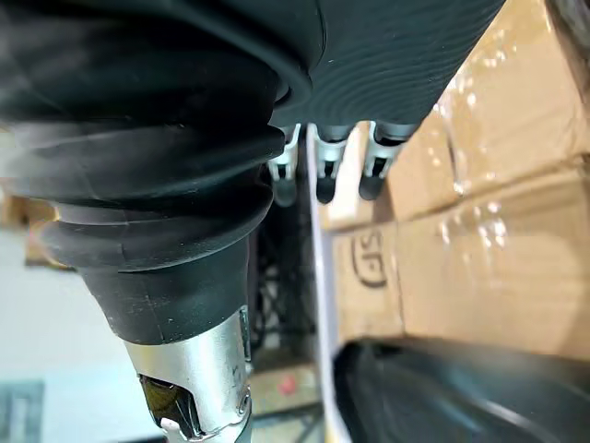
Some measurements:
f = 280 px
The distance from the camera to the spot at pixel 190,297 is 73 mm.
The distance from the spot at pixel 72,226 to the spot at pixel 287,85 is 58 mm.
Straight-line distance, the spot at pixel 152,317 to the spot at pixel 185,393: 28 mm.
The spot at pixel 152,317 sits 73 mm from the camera.
Between the spot at pixel 185,393 and the spot at pixel 72,226, the nearer to the camera turns out to be the spot at pixel 72,226.
The z-distance from the camera to the spot at pixel 62,23 is 37 mm.
